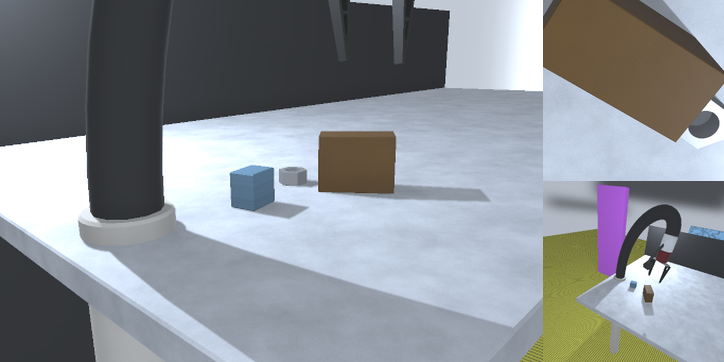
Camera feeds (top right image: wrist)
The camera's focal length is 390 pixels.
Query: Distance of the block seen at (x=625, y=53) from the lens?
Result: About 0.181 m.
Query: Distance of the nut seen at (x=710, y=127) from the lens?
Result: About 0.272 m.
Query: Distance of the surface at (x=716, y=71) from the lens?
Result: About 0.190 m.
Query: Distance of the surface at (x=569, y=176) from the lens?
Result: About 0.287 m.
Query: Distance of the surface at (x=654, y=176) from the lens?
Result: About 0.295 m.
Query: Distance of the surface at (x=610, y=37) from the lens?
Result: About 0.177 m.
